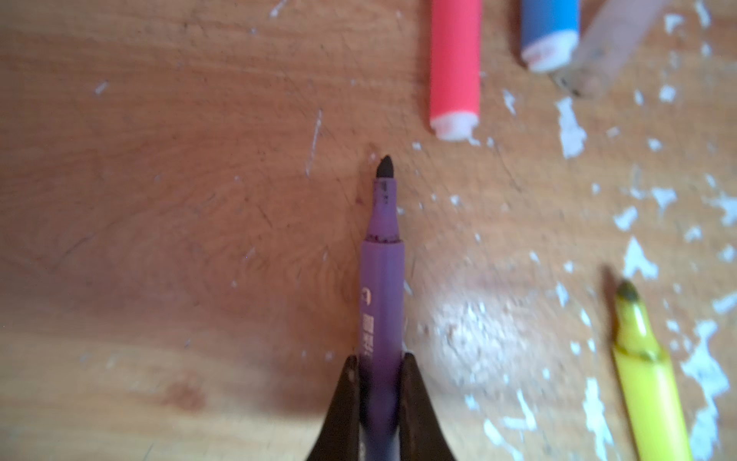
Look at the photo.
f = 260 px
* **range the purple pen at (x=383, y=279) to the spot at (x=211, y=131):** 0.077 m
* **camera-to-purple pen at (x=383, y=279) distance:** 0.082 m
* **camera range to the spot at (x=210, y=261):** 0.096 m
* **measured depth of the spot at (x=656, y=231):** 0.100 m
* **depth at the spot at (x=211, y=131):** 0.091 m
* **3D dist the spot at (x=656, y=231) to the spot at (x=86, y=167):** 0.213 m
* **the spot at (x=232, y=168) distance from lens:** 0.093 m
